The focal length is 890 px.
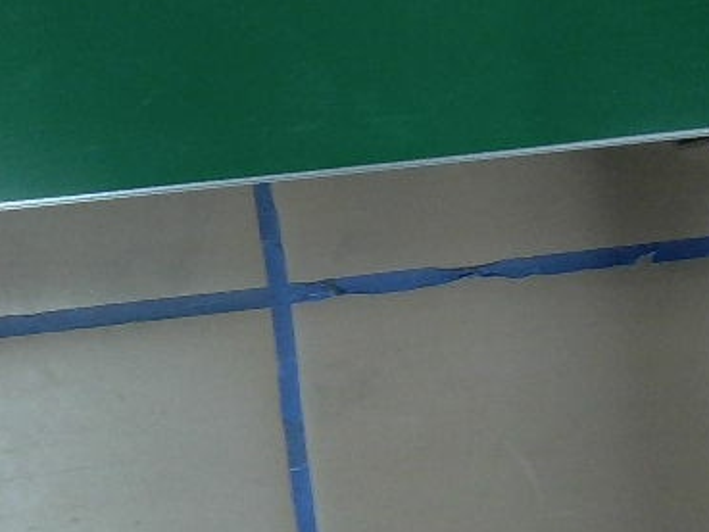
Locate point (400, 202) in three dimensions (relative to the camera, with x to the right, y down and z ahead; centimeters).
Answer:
(2.2, -3.0, 43.3)

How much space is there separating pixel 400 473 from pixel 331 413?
0.150ft

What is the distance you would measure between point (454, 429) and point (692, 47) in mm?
203

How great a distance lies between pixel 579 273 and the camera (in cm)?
43.9

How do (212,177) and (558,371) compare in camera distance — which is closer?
(212,177)

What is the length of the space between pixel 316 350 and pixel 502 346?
0.092 metres

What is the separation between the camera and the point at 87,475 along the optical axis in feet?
1.406

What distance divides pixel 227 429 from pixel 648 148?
0.247 m

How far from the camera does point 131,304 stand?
0.428m

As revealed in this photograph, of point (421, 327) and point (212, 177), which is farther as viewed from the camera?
point (421, 327)

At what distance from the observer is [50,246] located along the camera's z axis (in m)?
0.425

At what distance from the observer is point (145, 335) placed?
16.86 inches

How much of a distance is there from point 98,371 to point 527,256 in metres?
0.216

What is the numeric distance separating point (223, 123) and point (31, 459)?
198 mm

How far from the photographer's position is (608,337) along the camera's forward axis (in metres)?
0.440

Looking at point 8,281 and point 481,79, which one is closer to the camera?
point 481,79

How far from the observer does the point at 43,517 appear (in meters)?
0.428

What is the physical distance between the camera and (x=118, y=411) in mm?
429

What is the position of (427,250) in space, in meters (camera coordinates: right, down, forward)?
(0.035, -0.007, 0.434)

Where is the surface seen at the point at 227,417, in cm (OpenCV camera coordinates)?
(-6.2, 7.4, 43.1)

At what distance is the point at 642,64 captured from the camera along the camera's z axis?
36.3cm
